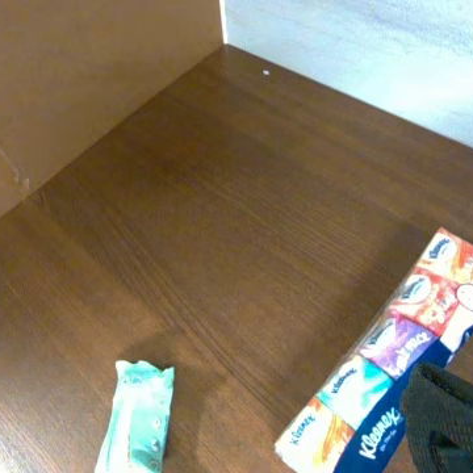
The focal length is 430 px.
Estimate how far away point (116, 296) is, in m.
0.51
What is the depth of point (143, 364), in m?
0.42
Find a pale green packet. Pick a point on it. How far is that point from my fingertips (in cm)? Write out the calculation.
Where the fingertips would meet: pixel (193, 388), depth: about 9.5 cm
Pale green packet: pixel (137, 432), depth: about 38.2 cm
Forward = object depth - fingertip depth = 38.2 - 9.5 = 28.7 cm
Right of the fingertips: about -5.3 cm
Down from the fingertips: about 14.2 cm
Distance = sqrt(forward^2 + right^2 + down^2) = sqrt(28.7^2 + (-5.3)^2 + 14.2^2) = 32.5 cm
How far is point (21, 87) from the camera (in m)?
0.52
